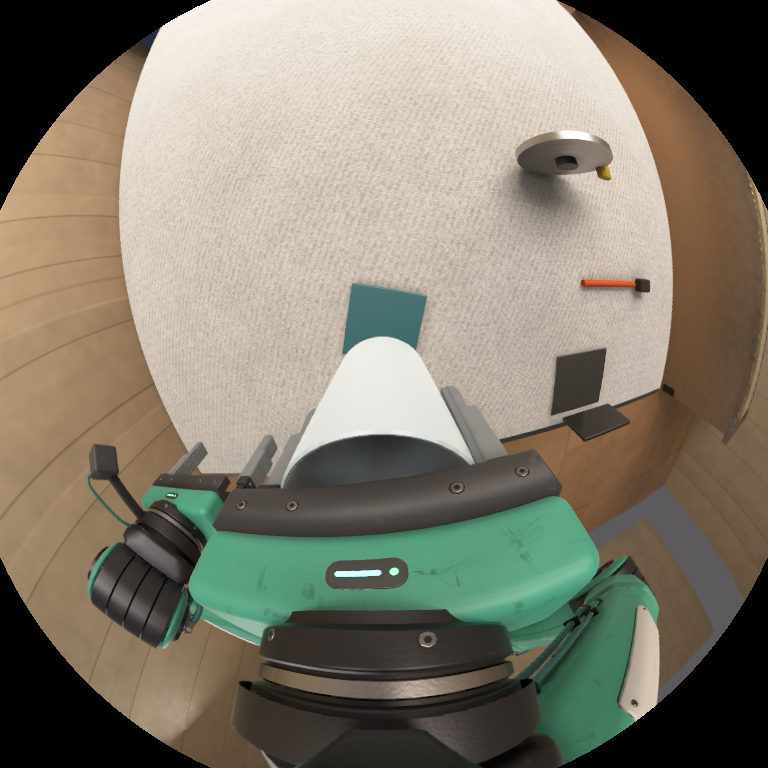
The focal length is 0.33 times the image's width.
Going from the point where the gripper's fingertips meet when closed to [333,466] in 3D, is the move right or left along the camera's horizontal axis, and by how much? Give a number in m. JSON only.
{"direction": "left", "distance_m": 0.029}

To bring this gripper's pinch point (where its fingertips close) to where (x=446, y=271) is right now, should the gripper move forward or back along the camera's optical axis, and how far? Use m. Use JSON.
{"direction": "forward", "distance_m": 0.236}

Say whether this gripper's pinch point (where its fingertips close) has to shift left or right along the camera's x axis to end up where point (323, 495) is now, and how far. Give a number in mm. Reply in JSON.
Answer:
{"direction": "left", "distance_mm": 19}

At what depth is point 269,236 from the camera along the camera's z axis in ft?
1.209

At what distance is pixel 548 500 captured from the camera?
0.052 meters

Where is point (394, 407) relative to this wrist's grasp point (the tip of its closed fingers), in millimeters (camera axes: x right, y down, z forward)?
(4, -10, -81)

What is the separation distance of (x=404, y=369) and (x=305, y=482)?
0.071 metres

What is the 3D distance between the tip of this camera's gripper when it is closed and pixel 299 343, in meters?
0.339

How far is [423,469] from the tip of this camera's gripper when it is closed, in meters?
0.046

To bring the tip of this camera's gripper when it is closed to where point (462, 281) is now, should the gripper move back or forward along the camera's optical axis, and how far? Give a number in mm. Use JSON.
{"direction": "forward", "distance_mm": 242}

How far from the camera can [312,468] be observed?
0.117 m

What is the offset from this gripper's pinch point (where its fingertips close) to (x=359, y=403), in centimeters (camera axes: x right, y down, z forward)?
(-0.8, -1.1, -7.7)

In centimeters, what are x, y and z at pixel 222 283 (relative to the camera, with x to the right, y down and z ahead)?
(-31.4, -19.5, 39.8)

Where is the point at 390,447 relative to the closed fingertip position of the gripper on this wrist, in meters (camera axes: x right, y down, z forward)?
(0.005, 0.027, 0.012)

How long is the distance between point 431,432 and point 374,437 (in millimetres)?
117

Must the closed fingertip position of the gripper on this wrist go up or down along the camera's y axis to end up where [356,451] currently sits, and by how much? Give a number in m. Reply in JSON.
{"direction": "down", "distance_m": 0.028}

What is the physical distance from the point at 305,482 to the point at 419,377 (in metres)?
0.073

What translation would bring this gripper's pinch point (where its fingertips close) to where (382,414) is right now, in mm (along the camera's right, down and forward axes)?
(0, -8, -86)

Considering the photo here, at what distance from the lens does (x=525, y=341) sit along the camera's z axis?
44.8 cm

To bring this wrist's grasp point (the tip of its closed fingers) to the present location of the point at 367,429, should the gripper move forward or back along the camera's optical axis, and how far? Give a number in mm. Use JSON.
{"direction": "back", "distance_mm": 93}
